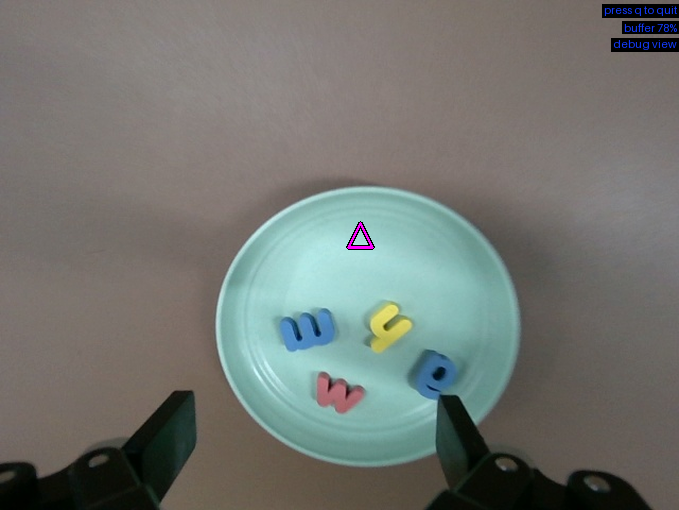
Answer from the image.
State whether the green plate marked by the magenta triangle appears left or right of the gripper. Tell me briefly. The green plate marked by the magenta triangle? right.
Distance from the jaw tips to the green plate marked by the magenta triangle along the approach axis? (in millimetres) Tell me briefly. 120 mm in the pointing direction.
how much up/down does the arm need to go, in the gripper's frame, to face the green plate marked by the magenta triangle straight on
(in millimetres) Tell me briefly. 68 mm up in the wrist view.
